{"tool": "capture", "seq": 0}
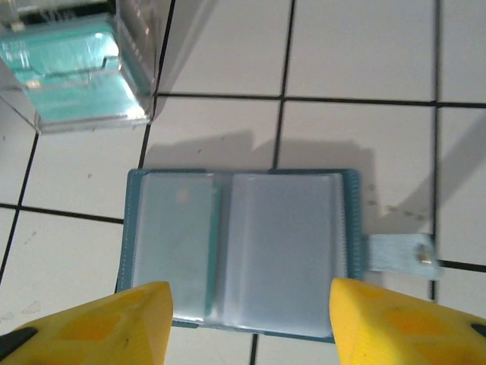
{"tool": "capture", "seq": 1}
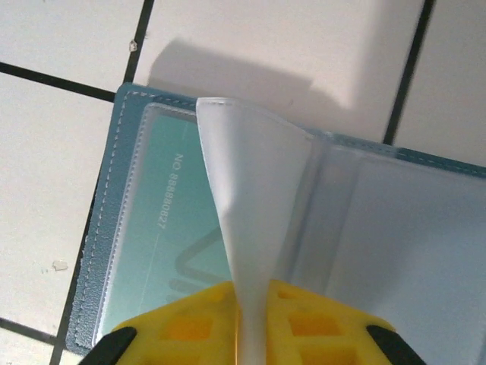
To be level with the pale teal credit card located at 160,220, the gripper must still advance 2.1cm.
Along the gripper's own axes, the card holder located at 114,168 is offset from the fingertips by 4.9cm left, 3.0cm up and 3.2cm forward.
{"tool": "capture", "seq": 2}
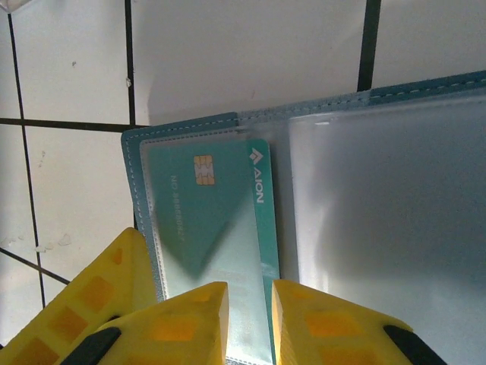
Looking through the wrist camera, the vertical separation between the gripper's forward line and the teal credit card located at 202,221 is 0.8cm up.
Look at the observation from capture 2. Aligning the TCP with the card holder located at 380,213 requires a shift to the right.
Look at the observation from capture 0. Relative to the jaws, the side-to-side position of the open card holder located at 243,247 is 0.2cm left.
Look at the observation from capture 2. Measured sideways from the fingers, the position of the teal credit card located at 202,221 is 1.8cm left.
